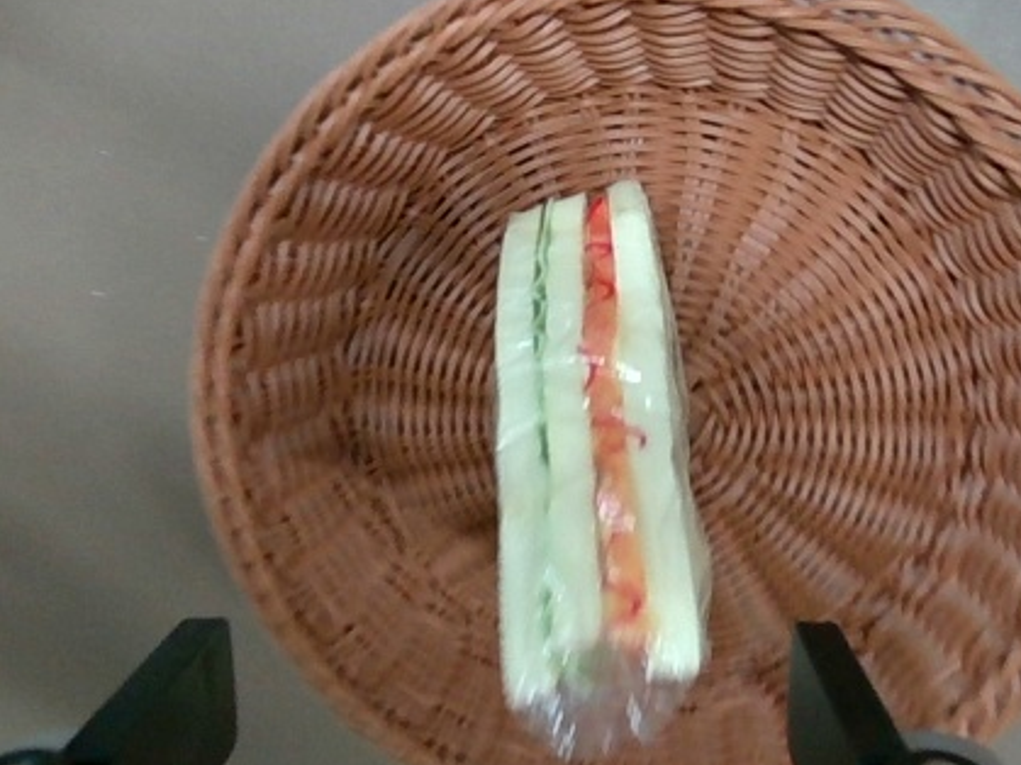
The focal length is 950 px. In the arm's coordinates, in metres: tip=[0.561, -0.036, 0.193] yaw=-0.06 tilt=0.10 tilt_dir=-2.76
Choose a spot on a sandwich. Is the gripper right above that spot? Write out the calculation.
Sandwich: pixel (595, 461)
Spot straight below the gripper: (571, 462)
Error right in the picture ≈ 0.006 m
Error up in the picture ≈ -0.001 m
Picture right, in the arm's axes = (cos(yaw), sin(yaw)) = (cos(-0.06), sin(-0.06)) = (0.998, -0.060)
Picture up, in the arm's axes = (-sin(yaw), cos(yaw)) = (0.060, 0.998)
Move = error right × picture right + error up × picture up = 0.006 × (0.998, -0.060) + (-0.001) × (0.060, 0.998) = (0.006, -0.001) m
New position = tip + move = (0.561, -0.036) + (0.006, -0.001) = (0.567, -0.037) m
Length of the move = √(0.006² + (-0.001)²) = 0.006 m
Lined up (within 0.02 m)? 0.006 < 0.02, so yes
